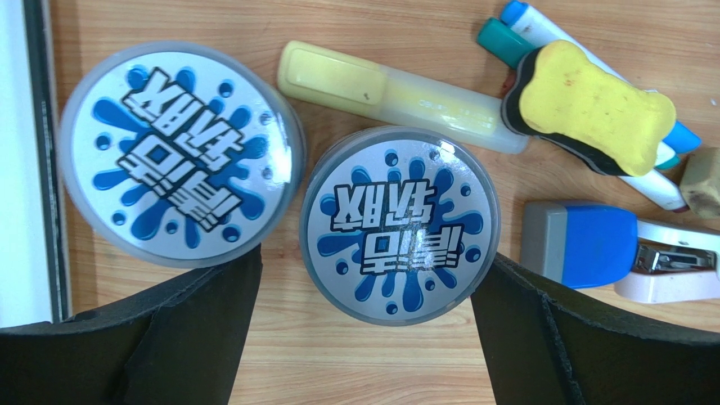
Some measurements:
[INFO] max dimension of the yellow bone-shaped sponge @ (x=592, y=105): 72 mm
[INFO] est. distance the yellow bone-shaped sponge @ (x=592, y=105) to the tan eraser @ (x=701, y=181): 77 mm
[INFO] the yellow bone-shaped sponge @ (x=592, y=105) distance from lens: 153 mm
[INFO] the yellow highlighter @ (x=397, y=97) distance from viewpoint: 159 mm
